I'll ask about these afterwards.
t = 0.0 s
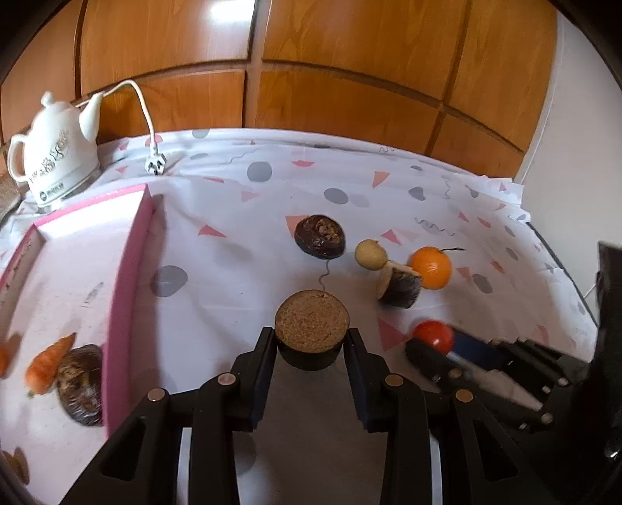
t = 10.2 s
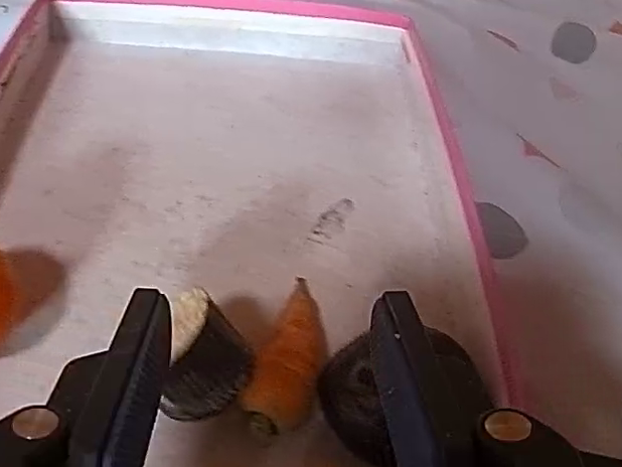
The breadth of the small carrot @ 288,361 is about 0.02 metres.
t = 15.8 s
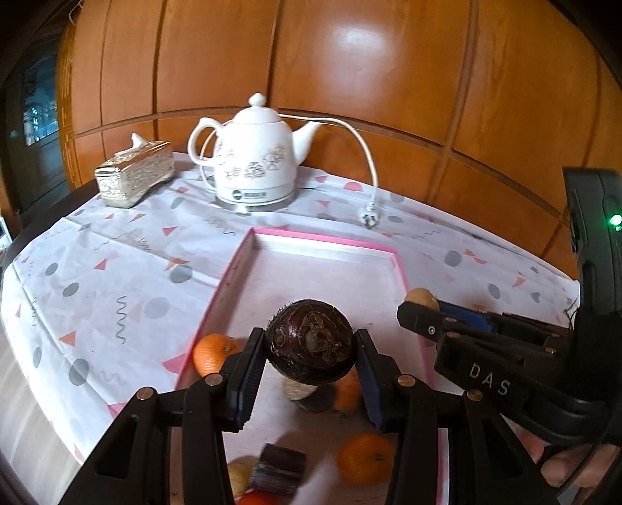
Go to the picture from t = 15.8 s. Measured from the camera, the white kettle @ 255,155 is 0.32 metres away.
